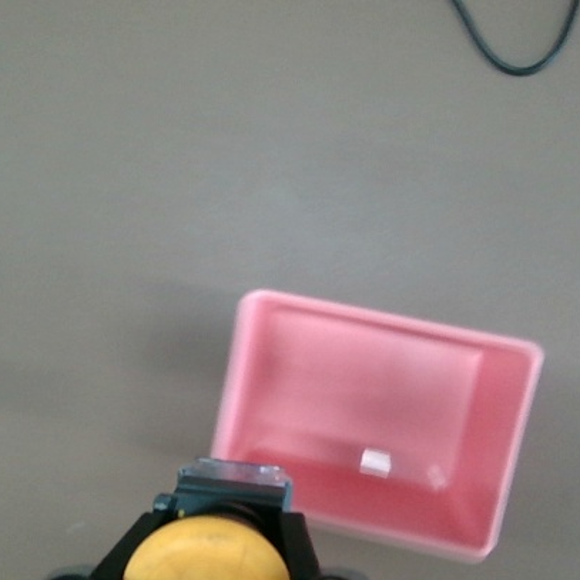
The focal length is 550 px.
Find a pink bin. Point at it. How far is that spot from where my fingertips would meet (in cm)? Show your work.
Where the fingertips would meet: at (223, 545), depth ≈ 16.4 cm
Pink bin: at (391, 416), depth ≈ 33.4 cm
Ahead = object depth - fingertip depth = 33.4 - 16.4 = 17.0 cm
Right of the fingertips ≈ 9.0 cm
Down from the fingertips ≈ -1.6 cm
Distance = √(ahead² + right² + down²) = √(17.0² + 9.0² + (-1.6)²) = 19.3 cm
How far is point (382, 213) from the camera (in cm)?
32.4
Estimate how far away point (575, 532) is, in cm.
32.7
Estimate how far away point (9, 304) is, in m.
0.361
